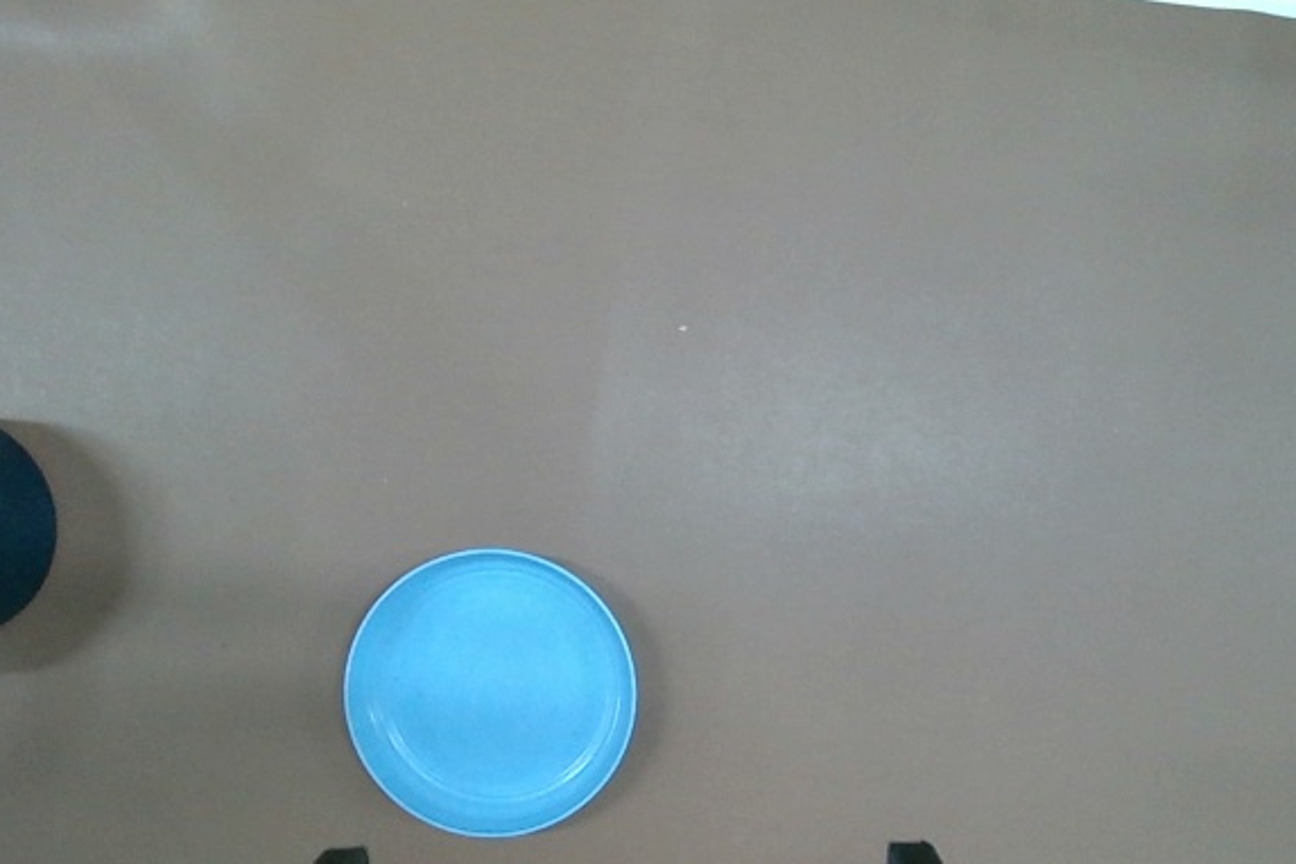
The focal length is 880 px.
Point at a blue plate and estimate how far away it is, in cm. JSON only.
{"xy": [489, 668], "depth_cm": 60.6}
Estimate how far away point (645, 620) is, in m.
0.614
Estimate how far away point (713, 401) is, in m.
0.610
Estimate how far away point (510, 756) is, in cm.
60.8
